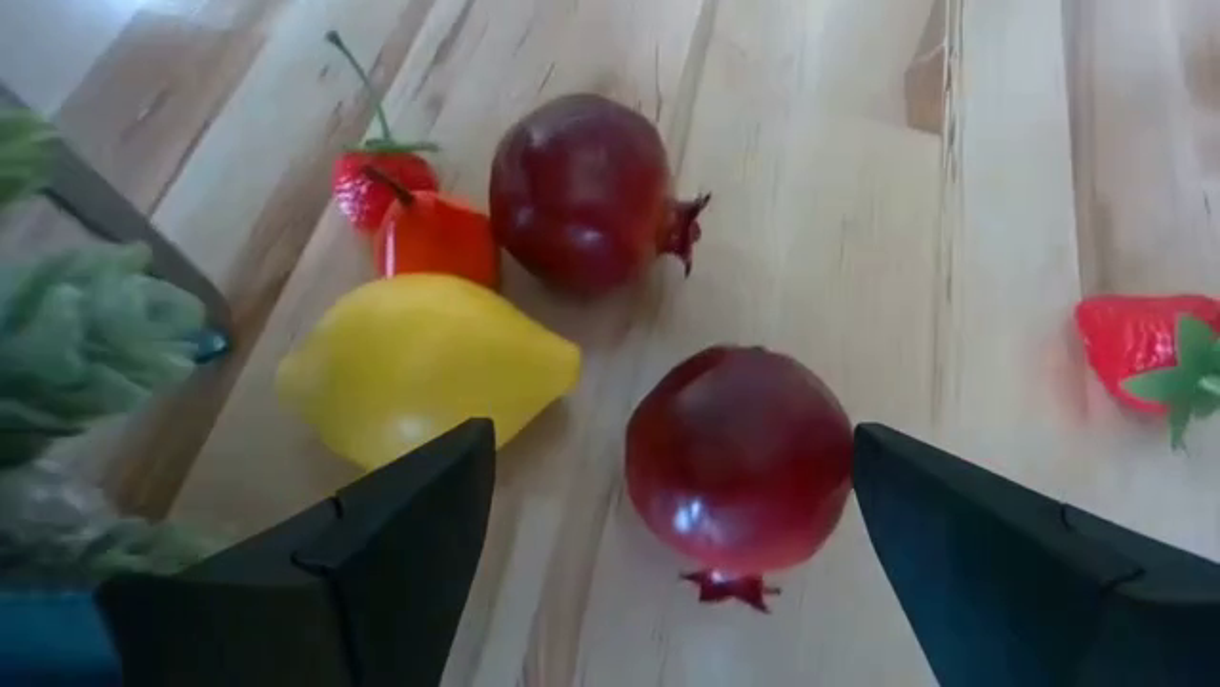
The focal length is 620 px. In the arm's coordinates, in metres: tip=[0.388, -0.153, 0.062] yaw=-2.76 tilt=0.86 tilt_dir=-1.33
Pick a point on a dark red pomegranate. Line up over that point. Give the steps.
Dark red pomegranate: at (738, 428)
Where the gripper would land: (649, 487)
Gap right in the picture: about 0.017 m
Gap up in the picture: about 0.009 m
Picture right, in the arm's axes = (cos(yaw), sin(yaw)) = (cos(-2.76), sin(-2.76)) = (-0.928, -0.372)
Picture up, in the arm's axes = (-sin(yaw), cos(yaw)) = (0.372, -0.928)
Move = gap right * picture right + gap up * picture up = 0.017 * (-0.928, -0.372) + 0.009 * (0.372, -0.928) = (-0.012, -0.015) m
New position = tip + move = (0.388, -0.153) + (-0.012, -0.015) = (0.376, -0.168) m
Distance to move = sqrt((-0.012)^2 + (-0.015)^2) = 0.019 m
Lined up before the move (within 0.02 m)? 0.019 < 0.02, so yes
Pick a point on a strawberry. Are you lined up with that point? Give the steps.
Strawberry: at (1146, 333)
Where the gripper would land: (649, 487)
Gap right in the picture: about 0.136 m
Gap up in the picture: about 0.046 m
Picture right, in the arm's axes = (cos(yaw), sin(yaw)) = (cos(-2.76), sin(-2.76)) = (-0.928, -0.372)
Picture up, in the arm's axes = (-sin(yaw), cos(yaw)) = (0.372, -0.928)
Move = gap right * picture right + gap up * picture up = 0.136 * (-0.928, -0.372) + 0.046 * (0.372, -0.928) = (-0.109, -0.093) m
New position = tip + move = (0.388, -0.153) + (-0.109, -0.093) = (0.279, -0.246) m
Distance to move = sqrt((-0.109)^2 + (-0.093)^2) = 0.143 m
Lined up (within 0.02 m)? 0.143 >= 0.02, so no
